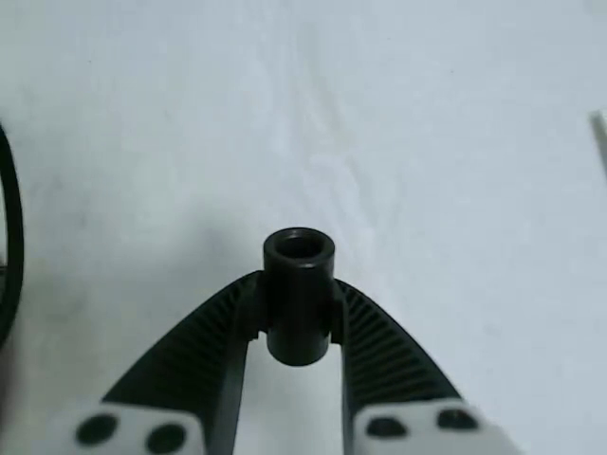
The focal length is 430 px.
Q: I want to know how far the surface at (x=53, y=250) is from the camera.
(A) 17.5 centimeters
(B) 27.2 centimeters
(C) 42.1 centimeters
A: (A)
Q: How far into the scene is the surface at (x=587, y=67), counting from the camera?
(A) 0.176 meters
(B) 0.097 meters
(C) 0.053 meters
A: (A)
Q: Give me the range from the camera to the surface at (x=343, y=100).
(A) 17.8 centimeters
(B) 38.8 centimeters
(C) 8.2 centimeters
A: (A)
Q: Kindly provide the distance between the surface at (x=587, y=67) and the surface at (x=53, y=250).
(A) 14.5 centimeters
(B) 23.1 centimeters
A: (B)
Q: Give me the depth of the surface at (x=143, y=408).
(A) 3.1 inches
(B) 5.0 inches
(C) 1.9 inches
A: (A)
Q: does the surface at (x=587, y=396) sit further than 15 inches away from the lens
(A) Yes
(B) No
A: (B)
